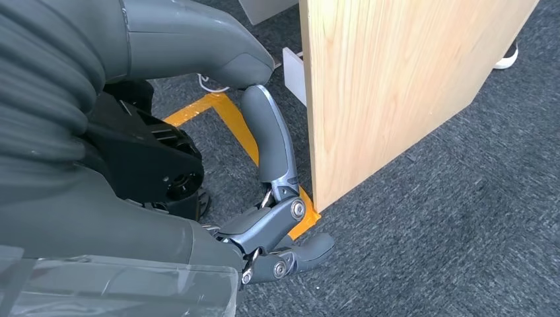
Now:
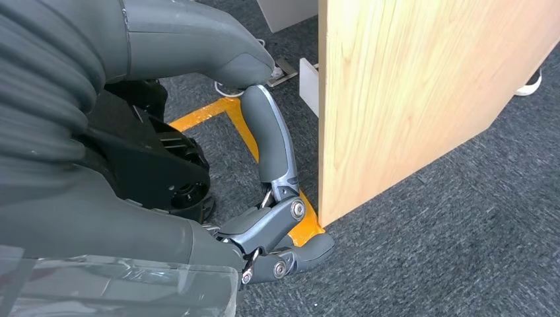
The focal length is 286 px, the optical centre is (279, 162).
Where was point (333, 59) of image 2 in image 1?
[316, 39]
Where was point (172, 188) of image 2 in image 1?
[166, 179]
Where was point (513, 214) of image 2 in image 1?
[500, 183]
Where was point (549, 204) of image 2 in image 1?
[532, 171]
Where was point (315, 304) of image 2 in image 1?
[317, 287]
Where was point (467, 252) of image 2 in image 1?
[459, 224]
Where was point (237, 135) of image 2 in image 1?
[226, 130]
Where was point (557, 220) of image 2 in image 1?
[541, 186]
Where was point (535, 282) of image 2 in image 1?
[524, 246]
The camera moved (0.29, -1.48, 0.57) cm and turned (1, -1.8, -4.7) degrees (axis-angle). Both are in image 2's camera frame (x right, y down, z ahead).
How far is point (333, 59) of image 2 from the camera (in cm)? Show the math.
Same point in image 1: (316, 39)
Lens distortion: small
Corrected for the turn = (316, 39) rotated by (-1, 1.8, 4.7) degrees = (335, 48)
Shift in y = 48 − 59 = -11 px
Pixels from centre = 48 − 162 = -114 px
Depth = (focal length × move down − pixels from centre × move ahead) / shift = (286 × (-1.48) − (-114) × 0.57) / (-11) = (-423.28 − (-64.98)) / (-11) = -358.3 / (-11) = 32.6 cm
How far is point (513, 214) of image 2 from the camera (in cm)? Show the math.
Same point in image 1: (500, 183)
Lens distortion: small
Corrected for the turn = (500, 183) rotated by (-1, 1.8, 4.7) degrees = (512, 208)
Shift in y = 208 − 214 = -6 px, too small to triangulate
Depth by eye ≈ 76.1 cm
